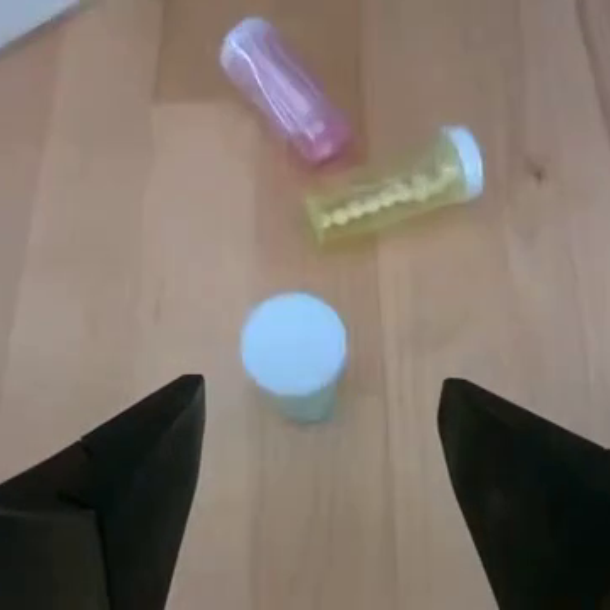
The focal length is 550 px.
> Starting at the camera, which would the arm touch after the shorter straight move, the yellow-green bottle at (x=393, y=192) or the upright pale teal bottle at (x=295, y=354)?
The upright pale teal bottle
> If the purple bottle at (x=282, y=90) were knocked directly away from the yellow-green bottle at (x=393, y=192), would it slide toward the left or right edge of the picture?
Left
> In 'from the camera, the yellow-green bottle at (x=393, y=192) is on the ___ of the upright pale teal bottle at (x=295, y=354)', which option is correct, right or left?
Right
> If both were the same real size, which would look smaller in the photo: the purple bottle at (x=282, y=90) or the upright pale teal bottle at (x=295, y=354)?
The purple bottle
